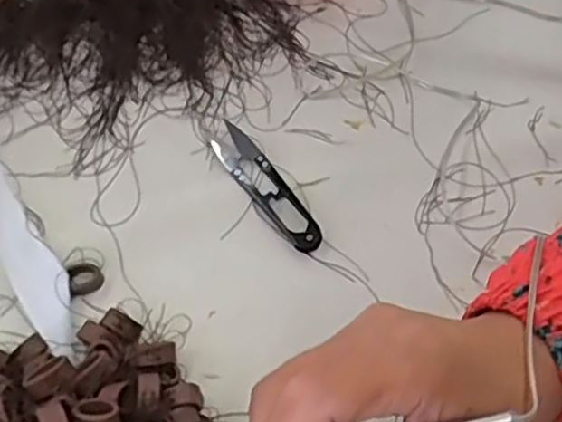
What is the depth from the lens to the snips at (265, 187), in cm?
40.9
